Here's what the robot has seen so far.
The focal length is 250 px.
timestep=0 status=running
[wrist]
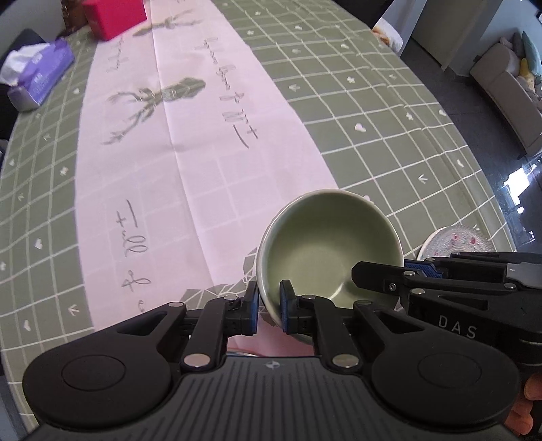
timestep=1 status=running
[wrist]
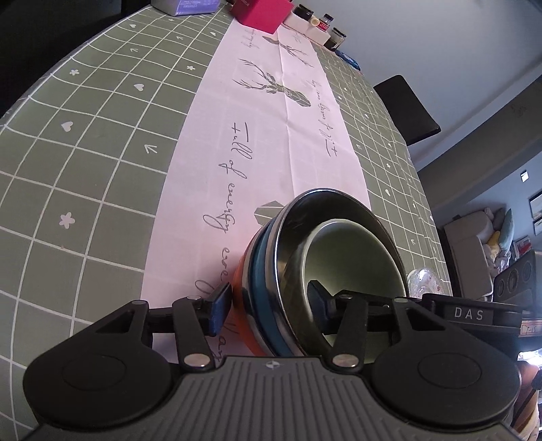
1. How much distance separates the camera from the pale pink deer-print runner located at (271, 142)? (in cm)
around 32.6 cm
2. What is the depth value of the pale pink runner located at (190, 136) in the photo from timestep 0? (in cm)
around 28.1 cm
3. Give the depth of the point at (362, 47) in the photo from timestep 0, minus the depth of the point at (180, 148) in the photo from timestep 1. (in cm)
13.7 cm
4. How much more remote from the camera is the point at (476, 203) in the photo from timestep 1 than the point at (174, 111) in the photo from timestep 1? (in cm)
around 173.0 cm
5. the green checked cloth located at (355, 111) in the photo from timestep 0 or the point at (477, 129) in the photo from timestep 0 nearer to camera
the green checked cloth located at (355, 111) in the photo from timestep 0
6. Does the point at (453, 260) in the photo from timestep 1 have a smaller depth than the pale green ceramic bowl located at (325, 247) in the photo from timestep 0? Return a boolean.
false
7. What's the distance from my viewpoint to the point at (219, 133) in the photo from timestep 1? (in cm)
around 28.4 cm
